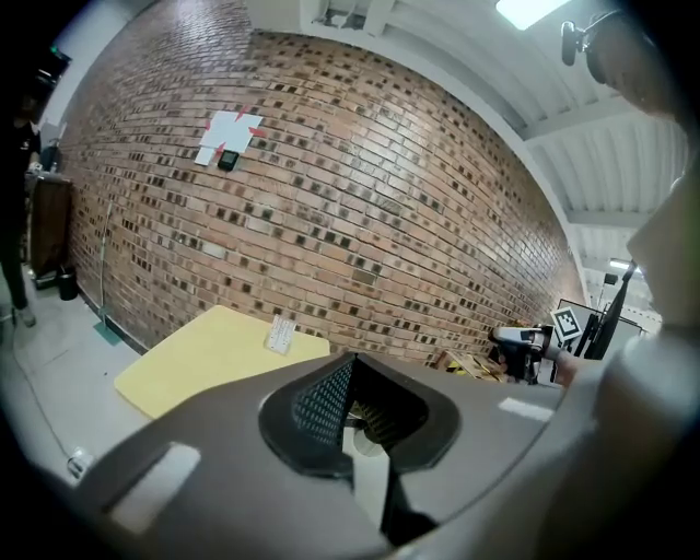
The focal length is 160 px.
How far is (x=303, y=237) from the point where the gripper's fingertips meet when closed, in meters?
0.69

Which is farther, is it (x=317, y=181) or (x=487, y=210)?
(x=487, y=210)

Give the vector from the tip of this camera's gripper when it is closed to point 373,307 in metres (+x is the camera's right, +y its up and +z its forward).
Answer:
(0.105, -0.114, 0.736)

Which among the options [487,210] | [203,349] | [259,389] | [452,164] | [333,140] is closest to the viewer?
[259,389]

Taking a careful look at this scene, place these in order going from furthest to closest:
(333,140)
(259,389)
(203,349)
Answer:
(333,140) → (203,349) → (259,389)

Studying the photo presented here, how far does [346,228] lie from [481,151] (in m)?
1.07

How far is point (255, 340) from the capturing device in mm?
600

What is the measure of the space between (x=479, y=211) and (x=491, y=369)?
1.12 m

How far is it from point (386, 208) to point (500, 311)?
1234 mm

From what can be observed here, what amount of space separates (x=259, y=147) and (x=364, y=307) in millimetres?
944

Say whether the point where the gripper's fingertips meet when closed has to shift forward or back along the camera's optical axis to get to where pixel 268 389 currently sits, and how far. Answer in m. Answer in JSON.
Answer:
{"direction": "back", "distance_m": 0.052}

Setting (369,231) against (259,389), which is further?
(369,231)

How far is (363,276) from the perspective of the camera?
0.80m

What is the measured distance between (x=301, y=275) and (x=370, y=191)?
507mm

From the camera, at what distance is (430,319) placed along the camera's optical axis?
92.7 centimetres

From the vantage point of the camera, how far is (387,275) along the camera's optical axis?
82.1 centimetres

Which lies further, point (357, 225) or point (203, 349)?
point (357, 225)

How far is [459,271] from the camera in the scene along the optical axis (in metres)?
0.90

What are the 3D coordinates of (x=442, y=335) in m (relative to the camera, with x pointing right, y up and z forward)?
(0.595, -0.392, 0.973)

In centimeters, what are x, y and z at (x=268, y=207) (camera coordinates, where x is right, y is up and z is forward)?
(-37.3, 30.8, 66.5)

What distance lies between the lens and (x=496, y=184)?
829 millimetres

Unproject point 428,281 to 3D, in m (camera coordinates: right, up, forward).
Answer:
(0.424, -0.033, 0.869)

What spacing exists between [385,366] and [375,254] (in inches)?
28.58

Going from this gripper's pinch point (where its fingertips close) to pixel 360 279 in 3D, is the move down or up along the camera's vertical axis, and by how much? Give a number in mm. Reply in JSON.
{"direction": "up", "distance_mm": 36}

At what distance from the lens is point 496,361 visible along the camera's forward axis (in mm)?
1068

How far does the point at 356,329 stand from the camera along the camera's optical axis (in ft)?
2.81

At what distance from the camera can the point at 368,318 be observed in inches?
33.59
